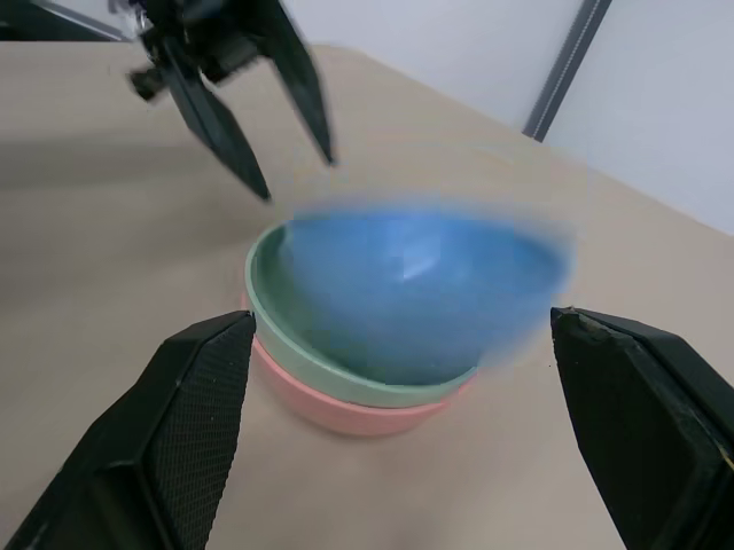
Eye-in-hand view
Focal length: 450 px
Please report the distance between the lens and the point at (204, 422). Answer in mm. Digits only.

72

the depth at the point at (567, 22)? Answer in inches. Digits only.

33.4

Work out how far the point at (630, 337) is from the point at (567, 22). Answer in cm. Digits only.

97.6

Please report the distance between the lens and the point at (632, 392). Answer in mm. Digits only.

69

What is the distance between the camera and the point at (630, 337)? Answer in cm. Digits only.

7.5

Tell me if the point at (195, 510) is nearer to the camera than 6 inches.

Yes

